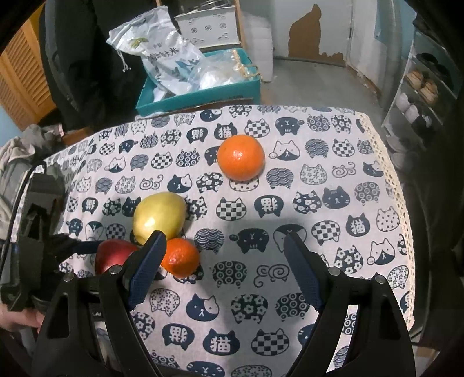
If the yellow pear at (x=161, y=211) and the orange at (x=240, y=155) were packed in a box in reverse order from how the photo shows them, which side would the yellow pear at (x=161, y=211) be on, right or left? Answer in JSON. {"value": "right"}
Seen from the reverse side of a transparent slide of this photo, which side of the red apple at (x=113, y=251) is the orange at (x=240, y=155) on: left or right? Answer in JSON. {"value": "left"}
Which of the orange at (x=240, y=155) or the red apple at (x=113, y=251) has the larger y coordinate if y increases downward in the image? Answer in JSON. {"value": "the red apple"}
Which of the orange at (x=240, y=155) or the red apple at (x=113, y=251) leaves more empty space between itself and the top of the image? Answer in JSON. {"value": "the red apple"}
To set a cup down as far from the yellow pear at (x=161, y=211) as possible, which side of the image should it go on, left or right? Answer in JSON. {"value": "right"}
